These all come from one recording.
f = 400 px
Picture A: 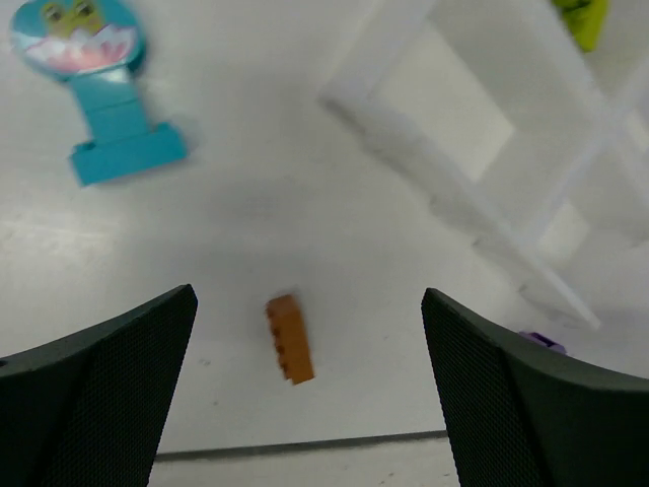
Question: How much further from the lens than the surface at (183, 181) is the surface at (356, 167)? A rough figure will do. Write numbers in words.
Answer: four centimetres

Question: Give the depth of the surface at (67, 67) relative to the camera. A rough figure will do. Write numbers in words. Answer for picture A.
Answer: twenty-one centimetres

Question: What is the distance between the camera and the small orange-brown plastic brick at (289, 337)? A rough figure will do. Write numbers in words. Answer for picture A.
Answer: thirty centimetres

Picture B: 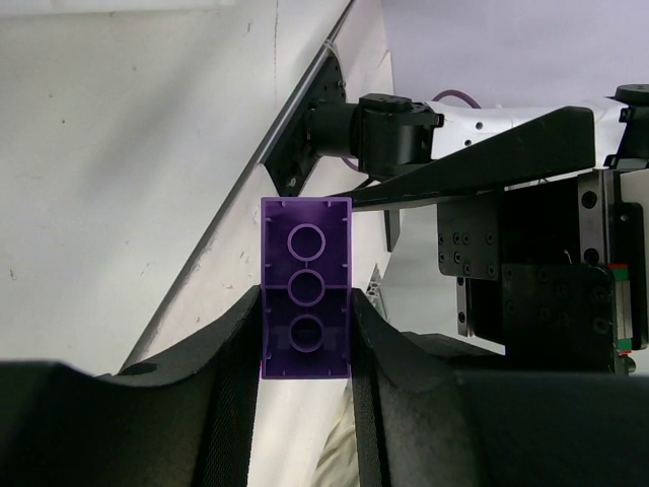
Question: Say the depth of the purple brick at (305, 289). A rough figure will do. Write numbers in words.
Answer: fourteen centimetres

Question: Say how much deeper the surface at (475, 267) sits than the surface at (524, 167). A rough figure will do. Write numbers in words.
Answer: five centimetres

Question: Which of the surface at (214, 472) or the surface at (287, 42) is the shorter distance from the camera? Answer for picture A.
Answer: the surface at (287, 42)

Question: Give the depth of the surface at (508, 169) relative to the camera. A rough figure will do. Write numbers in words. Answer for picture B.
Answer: fourteen centimetres

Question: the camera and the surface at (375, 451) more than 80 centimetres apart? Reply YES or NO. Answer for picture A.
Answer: NO

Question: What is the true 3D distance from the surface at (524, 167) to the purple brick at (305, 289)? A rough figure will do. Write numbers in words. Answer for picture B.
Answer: nine centimetres

